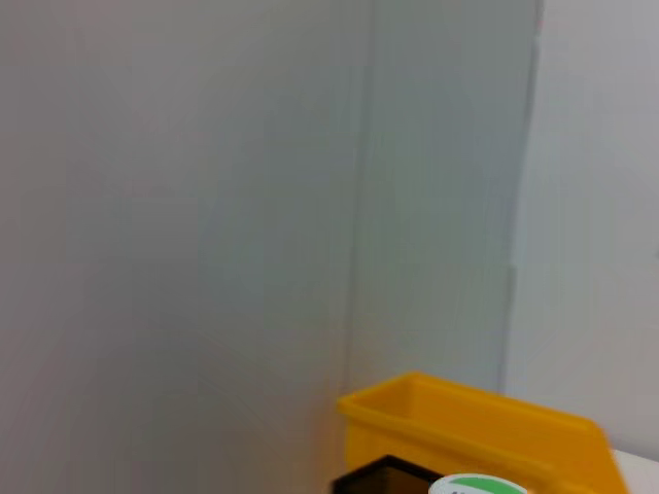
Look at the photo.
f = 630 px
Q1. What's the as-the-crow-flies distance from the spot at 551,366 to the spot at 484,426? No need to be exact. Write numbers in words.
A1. Thirty-four centimetres.

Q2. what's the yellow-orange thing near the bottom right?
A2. it looks like an open plastic bin.

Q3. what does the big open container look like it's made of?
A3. plastic, by the look of it

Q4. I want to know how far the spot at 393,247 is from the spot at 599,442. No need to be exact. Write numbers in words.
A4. Twenty-six centimetres.

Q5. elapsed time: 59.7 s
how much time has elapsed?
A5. 59.7 seconds have elapsed.

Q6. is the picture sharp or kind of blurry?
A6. kind of blurry and soft

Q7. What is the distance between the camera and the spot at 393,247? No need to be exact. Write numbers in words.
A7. Sixty-five centimetres.

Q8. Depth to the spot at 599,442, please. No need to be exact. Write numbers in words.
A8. Fifty-five centimetres.

